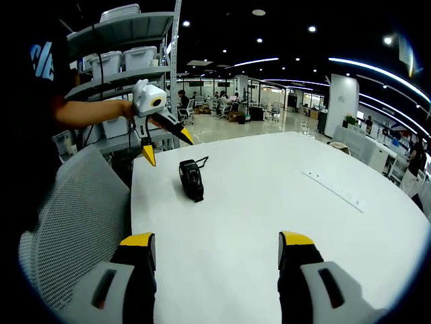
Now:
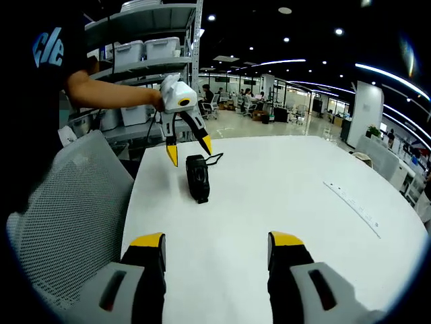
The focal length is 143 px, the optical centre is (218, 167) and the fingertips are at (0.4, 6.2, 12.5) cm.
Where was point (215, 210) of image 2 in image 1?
[211, 207]
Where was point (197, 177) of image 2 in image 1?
[192, 179]
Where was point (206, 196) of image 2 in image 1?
[201, 195]
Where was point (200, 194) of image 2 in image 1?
[195, 194]
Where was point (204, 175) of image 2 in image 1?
[198, 176]
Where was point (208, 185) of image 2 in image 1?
[201, 185]
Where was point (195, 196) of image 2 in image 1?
[191, 196]
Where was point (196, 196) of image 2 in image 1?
[192, 196]
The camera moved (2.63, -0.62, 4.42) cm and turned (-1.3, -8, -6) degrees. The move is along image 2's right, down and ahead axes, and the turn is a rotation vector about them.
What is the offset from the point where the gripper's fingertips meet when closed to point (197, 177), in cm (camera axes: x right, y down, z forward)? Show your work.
Match in image 1: (192, 179)
Lens distortion: small
Corrected for the turn = (192, 179) rotated by (1.3, 8, 6) degrees = (211, 174)
Disparity in x = 211 − 197 = 14 px
Pixels from centre = 211 − 218 = -7 px
Depth = (focal length × move right − pixels from centre × move ahead) / disparity = (143 × 2.63 − (-7) × 4.42) / 14 = (376.09 − (-30.94)) / 14 = 407.03 / 14 = 29.1 cm
Right of the camera ≈ -4.2 cm
Down from the camera ≈ 2.2 cm
Offset = (right, down, depth) − fingertips = (-4.2, 2.2, 29.1) − (0.4, 6.2, 12.5) = (-4.6, -4.0, 16.6) cm
Would the fingertips close on that exact spot? no
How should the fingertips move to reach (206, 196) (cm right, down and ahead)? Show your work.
Match in image 1: (201, 195)
Lens distortion: too large to triangulate
Depth by eye ≈ 31.2 cm
Right of the camera ≈ -2.6 cm
Down from the camera ≈ 6.5 cm
Offset = (right, down, depth) − fingertips = (-2.6, 6.5, 31.2) − (0.4, 6.2, 12.5) = (-3.0, 0.3, 18.7) cm
Would the fingertips close on that exact spot? no
